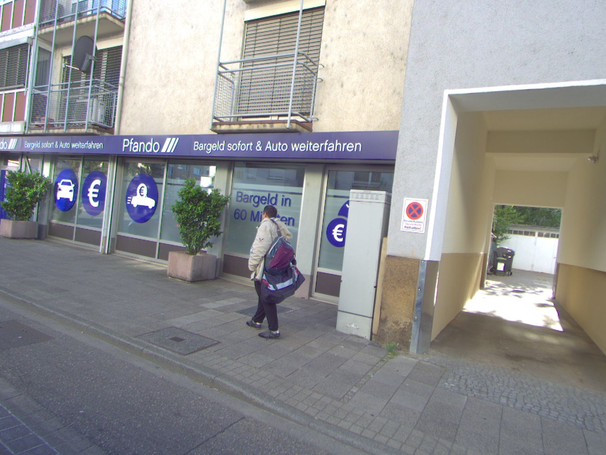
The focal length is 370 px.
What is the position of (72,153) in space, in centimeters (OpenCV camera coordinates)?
(-604, -186, 1008)

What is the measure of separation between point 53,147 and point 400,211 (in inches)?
398

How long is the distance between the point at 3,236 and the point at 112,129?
4520 mm

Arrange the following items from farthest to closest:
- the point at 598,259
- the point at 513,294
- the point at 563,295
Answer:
the point at 513,294
the point at 563,295
the point at 598,259

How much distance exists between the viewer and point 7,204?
1080 centimetres

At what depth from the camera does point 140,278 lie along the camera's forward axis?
7344mm

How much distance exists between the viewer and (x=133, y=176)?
10140 mm

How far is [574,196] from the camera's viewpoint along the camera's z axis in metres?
10.3

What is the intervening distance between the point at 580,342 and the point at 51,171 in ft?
45.3

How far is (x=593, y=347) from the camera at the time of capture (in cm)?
586

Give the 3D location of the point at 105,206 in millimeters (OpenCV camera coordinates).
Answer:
(-5079, -504, 9852)

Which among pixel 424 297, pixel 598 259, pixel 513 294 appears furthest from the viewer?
pixel 513 294

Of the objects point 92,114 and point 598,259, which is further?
point 92,114

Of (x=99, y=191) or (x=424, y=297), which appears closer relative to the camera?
(x=424, y=297)

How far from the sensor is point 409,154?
465 centimetres

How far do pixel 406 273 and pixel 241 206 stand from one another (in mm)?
4592

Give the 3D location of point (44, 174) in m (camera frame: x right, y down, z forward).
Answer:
(-7.75, -1.52, 11.56)

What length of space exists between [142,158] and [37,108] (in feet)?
14.0

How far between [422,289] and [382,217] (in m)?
1.01

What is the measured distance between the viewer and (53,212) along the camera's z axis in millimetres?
11909

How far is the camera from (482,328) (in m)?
6.41

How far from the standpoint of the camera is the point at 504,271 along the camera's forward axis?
748 inches

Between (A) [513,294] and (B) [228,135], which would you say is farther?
(A) [513,294]
